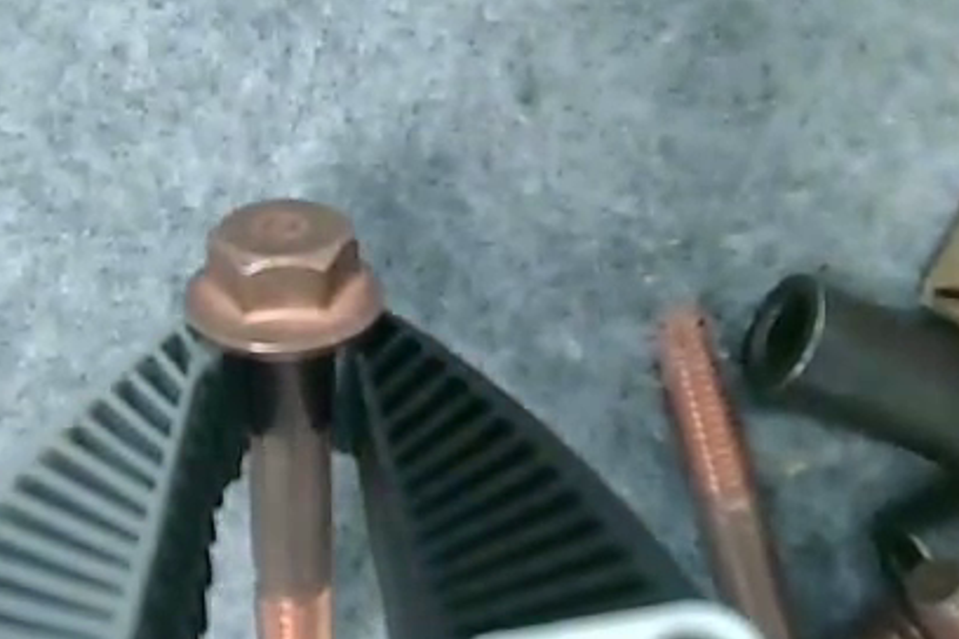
Query: Seen from the camera, is the motion right or left when the hand shifts sideways from where the copper-coloured bolt @ (x=955, y=611) is to where the copper bolt @ (x=715, y=454) is?
Result: Left.
Query: If the gripper is at the image centre, which way, right or left, must it move in the image to get away from the copper-coloured bolt @ (x=955, y=611)?
Result: Left.
Query: Taking max over x of the image's centre point and the copper bolt @ (x=715, y=454), which would be picked, the object or the centre?
Result: The object.
